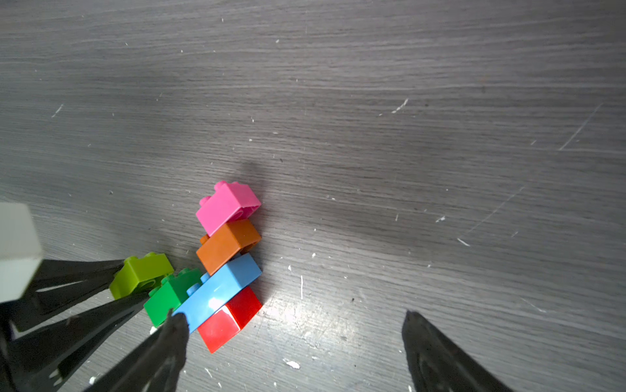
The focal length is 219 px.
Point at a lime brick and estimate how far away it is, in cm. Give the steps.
Position in the image: (140, 274)
Opposite edges: (134, 257), (144, 287)
Apparent span = √((144 - 134)² + (287 - 257)²) = 32 px
Actual span ≈ 2.4 cm
Distance = focal length · actual span / apparent span = 219 · 2.4 / 32 = 16.4 cm
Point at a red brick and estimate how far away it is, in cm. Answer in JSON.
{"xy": [231, 319], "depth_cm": 14.6}
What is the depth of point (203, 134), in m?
0.187
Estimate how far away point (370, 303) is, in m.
0.149
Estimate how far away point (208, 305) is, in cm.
14.8
